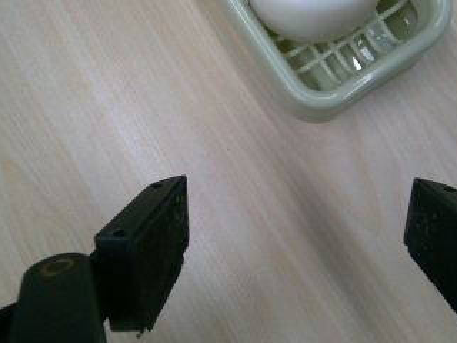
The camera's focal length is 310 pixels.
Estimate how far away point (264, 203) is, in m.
0.176
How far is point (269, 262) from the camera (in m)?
0.177
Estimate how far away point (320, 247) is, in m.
0.175
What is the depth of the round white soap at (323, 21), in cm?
13.5
